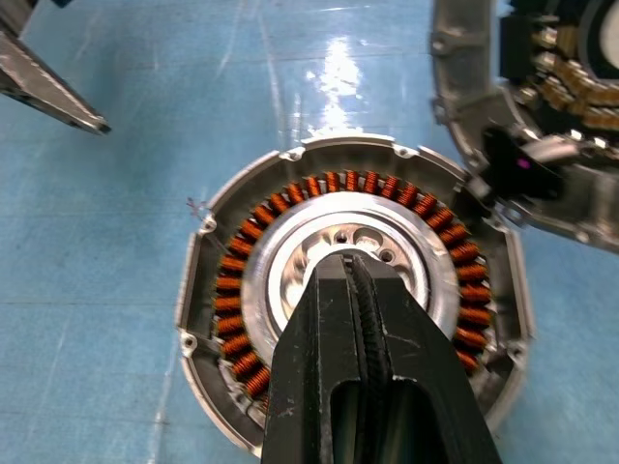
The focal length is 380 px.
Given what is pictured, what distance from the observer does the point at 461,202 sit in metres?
0.115

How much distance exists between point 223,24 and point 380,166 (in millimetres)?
132

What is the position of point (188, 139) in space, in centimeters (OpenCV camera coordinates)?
(-5.2, -4.3, 17.2)

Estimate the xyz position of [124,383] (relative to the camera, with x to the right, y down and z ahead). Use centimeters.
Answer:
(-6.4, 5.3, 13.4)

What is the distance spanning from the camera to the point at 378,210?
0.118 m

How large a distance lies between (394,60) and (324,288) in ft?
0.460

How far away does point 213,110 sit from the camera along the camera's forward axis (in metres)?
0.177

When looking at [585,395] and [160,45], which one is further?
[160,45]

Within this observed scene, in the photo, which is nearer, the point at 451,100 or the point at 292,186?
the point at 451,100

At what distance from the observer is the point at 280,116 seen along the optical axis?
17.1cm

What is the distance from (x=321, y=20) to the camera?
191 mm

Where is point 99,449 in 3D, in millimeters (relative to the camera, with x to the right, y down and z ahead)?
(-69, 72, 127)

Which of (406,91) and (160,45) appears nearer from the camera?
(406,91)

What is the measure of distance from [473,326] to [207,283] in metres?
0.080

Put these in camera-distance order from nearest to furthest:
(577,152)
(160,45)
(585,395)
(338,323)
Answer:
(338,323), (577,152), (585,395), (160,45)

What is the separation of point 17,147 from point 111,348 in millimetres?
117

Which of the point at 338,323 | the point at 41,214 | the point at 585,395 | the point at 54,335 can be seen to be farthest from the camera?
the point at 41,214

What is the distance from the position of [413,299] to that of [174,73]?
0.561 ft

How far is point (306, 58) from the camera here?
0.183m

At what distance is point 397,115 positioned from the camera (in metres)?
0.164

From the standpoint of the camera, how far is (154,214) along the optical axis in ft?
0.520

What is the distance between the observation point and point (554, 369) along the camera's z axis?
119mm

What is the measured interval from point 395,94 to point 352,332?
134 millimetres
